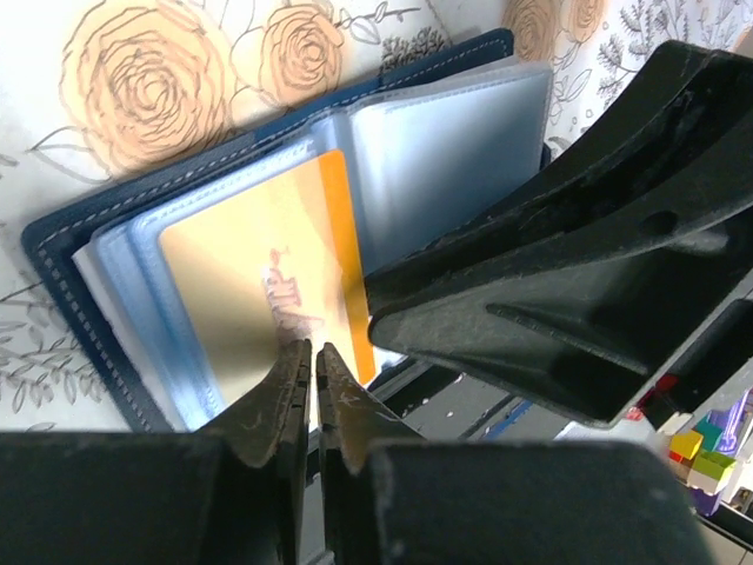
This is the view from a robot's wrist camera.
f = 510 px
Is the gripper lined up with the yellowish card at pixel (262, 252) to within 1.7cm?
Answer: No.
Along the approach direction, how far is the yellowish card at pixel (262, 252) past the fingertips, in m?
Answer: 0.011m more.
